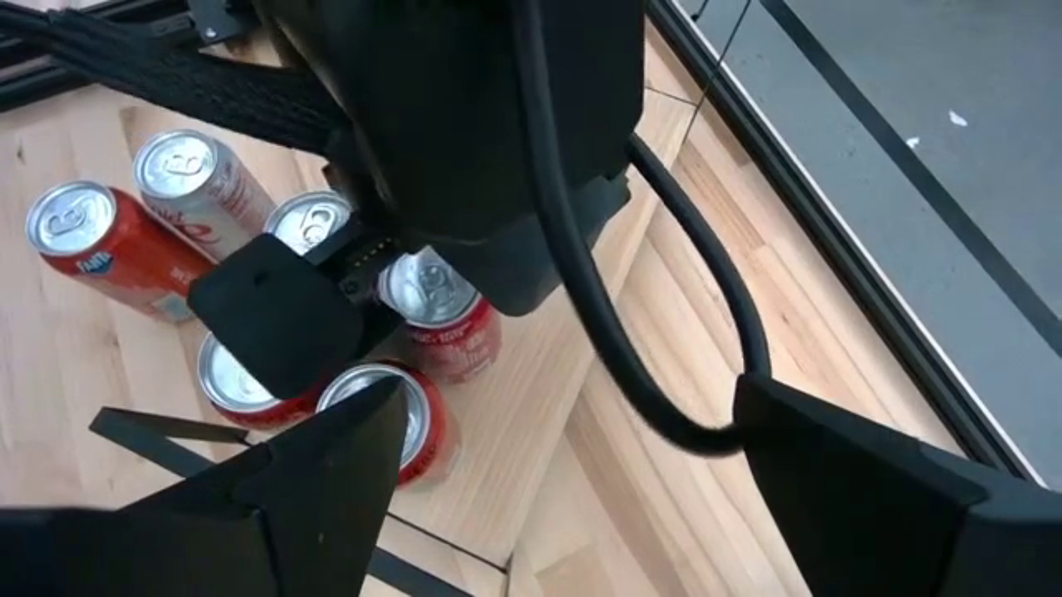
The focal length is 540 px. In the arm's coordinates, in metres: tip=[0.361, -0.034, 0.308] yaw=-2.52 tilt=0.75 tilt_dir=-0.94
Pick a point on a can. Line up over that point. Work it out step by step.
Can: pixel (93, 232)
Going straight down, the gripper lands at: (545, 487)
Offset right in the image ~ -0.285 m
Offset up in the image ~ 0.144 m
Image right, in the arm's axes = (cos(yaw), sin(yaw)) = (cos(-2.52), sin(-2.52)) = (-0.813, -0.582)
Image up, in the arm's axes = (-sin(yaw), cos(yaw)) = (0.582, -0.813)
Move = offset right * image right + offset up * image up = -0.285 * (-0.813, -0.582) + 0.144 * (0.582, -0.813) = (0.316, 0.049) m
New position = tip + move = (0.361, -0.034) + (0.316, 0.049) = (0.677, 0.015) m
Distance to move = sqrt(0.316**2 + 0.049**2) = 0.320 m
Lined up to begin with (within 0.02 m)? 0.320 >= 0.02, so no
